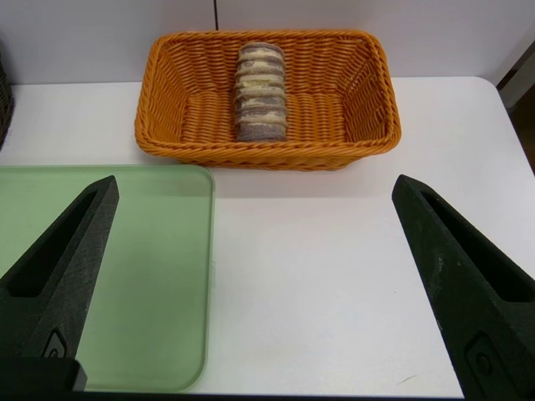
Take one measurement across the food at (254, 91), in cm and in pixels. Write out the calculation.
Real span ≈ 6.3 cm
Endpoints: (234, 91), (285, 91)
Span in the image = 285 - 234 = 51 px
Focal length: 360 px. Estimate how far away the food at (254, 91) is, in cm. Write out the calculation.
Distance = focal length · real span / span in the image = 360 · 6.3 / 51 = 44.5 cm
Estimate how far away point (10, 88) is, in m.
0.54
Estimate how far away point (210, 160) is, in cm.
45.7
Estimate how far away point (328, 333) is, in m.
0.38
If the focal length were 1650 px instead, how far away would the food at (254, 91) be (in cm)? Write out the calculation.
Distance = focal length · real span / span in the image = 1650 · 6.3 / 51 = 203.8 cm
